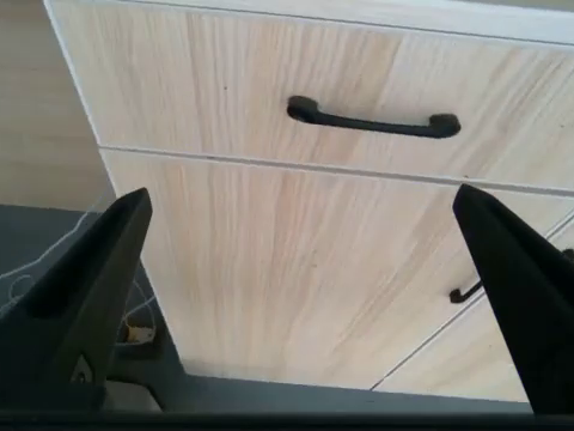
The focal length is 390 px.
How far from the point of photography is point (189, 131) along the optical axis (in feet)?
1.07

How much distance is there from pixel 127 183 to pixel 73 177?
2.499ft

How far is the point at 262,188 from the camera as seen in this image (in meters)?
0.39

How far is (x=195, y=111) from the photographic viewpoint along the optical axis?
309mm

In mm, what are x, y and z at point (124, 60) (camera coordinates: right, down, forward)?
(-112, -107, 266)

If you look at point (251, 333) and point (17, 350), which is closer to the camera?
point (17, 350)

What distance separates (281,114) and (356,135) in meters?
0.07

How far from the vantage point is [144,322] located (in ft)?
3.38

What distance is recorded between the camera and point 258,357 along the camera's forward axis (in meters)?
0.81

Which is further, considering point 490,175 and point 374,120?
point 490,175

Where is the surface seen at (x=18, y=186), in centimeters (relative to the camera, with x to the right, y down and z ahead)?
(-74.4, -8.1, 106.3)

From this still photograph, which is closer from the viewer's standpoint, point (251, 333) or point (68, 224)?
point (251, 333)

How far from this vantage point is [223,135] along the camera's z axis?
1.092 feet

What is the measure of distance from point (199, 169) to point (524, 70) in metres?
0.28

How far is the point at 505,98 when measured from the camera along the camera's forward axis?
0.31 metres

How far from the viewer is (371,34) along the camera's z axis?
25.6 cm

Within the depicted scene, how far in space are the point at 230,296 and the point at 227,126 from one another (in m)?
0.32

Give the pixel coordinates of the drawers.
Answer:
(374, 240)
